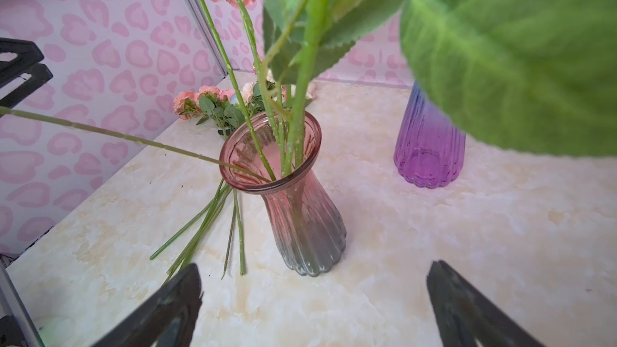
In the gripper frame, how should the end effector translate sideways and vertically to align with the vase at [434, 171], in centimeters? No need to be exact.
19 cm right, 11 cm down
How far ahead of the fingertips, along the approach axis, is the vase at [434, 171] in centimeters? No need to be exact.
23 cm
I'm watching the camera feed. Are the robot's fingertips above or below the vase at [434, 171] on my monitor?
below
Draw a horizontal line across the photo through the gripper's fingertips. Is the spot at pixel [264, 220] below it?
no
